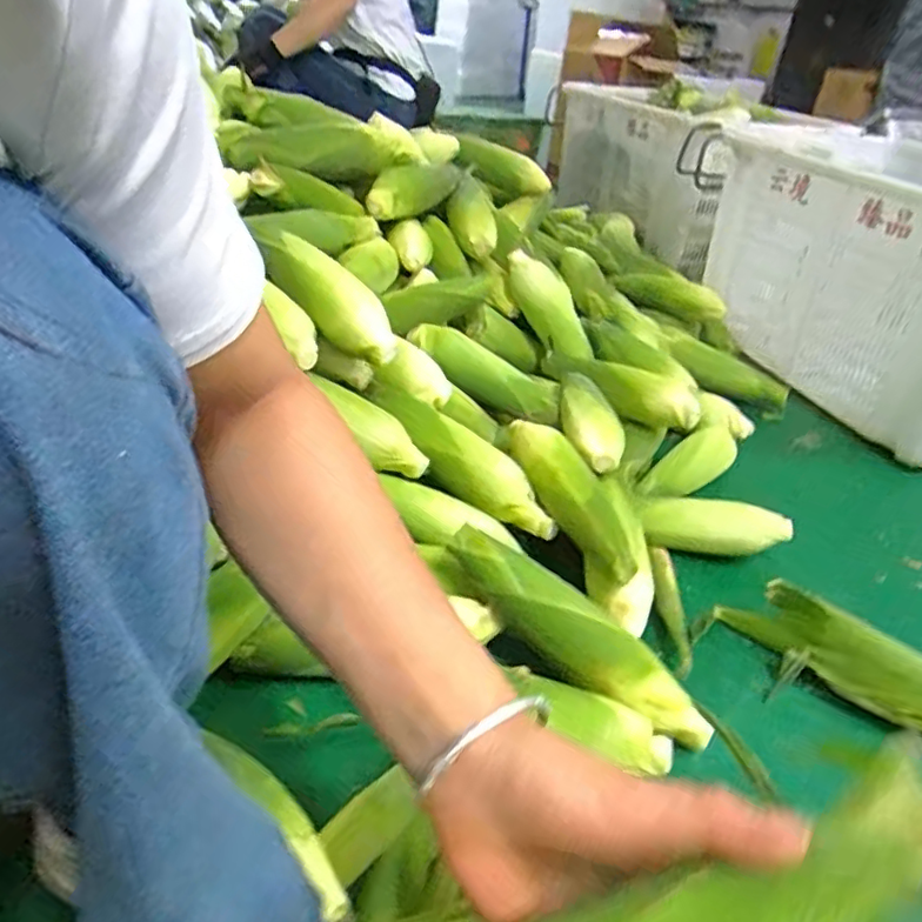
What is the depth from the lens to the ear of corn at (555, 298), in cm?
103.1
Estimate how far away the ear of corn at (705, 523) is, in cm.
78.2
